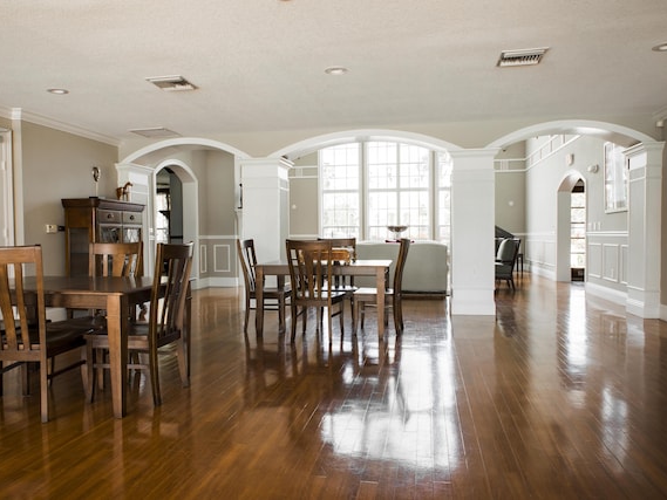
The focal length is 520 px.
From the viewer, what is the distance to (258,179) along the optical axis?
7.04m

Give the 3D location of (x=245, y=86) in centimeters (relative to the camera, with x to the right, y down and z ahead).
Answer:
(-80, -149, 475)

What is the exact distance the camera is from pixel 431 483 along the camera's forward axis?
6.75 ft

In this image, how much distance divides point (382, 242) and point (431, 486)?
6180mm

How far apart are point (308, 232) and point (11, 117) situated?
340 inches

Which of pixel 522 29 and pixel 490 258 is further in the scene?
pixel 490 258

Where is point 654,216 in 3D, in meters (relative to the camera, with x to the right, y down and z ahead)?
(3.76, -0.40, 6.14)

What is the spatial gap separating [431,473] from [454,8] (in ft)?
8.44

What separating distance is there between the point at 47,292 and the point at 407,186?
11.5m

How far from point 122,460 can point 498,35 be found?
3392mm

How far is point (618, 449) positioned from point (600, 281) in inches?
258

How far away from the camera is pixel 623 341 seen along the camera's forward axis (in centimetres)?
480

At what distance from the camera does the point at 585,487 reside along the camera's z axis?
2.01 m

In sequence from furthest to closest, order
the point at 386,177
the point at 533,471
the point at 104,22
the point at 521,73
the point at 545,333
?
the point at 386,177 > the point at 545,333 > the point at 521,73 > the point at 104,22 > the point at 533,471

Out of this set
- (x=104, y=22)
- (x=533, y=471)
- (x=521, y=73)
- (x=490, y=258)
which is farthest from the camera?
(x=490, y=258)

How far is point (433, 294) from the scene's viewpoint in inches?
316

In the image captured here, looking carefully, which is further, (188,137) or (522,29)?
(188,137)

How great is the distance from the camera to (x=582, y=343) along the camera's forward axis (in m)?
4.68

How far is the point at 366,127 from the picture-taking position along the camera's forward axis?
6.57 meters

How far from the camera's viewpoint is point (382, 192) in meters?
13.8

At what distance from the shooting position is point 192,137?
23.0 feet

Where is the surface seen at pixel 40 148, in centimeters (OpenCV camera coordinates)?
(-338, -118, 604)

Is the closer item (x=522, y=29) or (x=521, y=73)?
(x=522, y=29)
